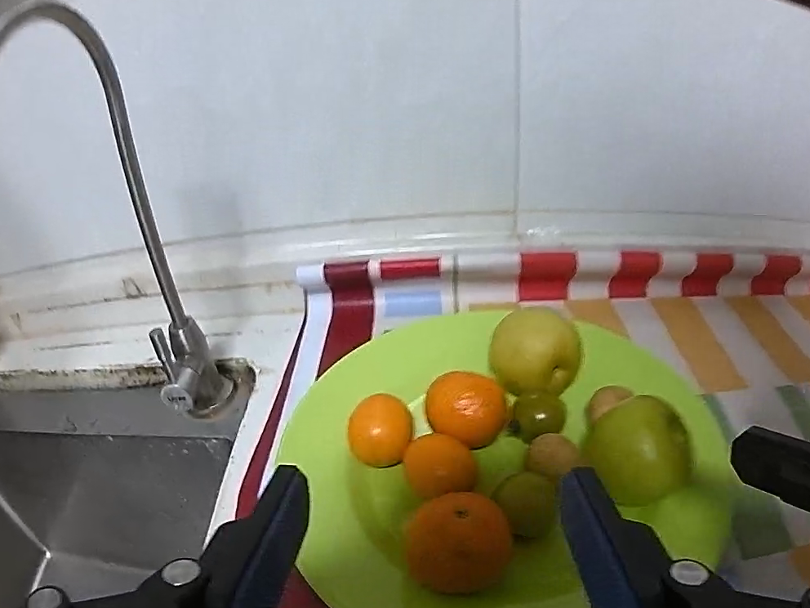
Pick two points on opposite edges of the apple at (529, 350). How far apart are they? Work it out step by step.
Real size ≈ 4.9 cm
Opposite edges: (489, 350), (581, 350)
Size in the image = 581 - 489 = 92 px
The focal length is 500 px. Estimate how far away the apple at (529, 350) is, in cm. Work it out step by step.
Distance from the camera = focal length * real size / size in the image = 500 * 4.9 / 92 = 26.6 cm
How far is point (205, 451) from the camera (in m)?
0.283
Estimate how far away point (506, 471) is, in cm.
23.6
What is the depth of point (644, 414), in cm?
19.7
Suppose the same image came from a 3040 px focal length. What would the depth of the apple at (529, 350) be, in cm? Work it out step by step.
Distance from the camera = focal length * real size / size in the image = 3040 * 4.9 / 92 = 161.9 cm
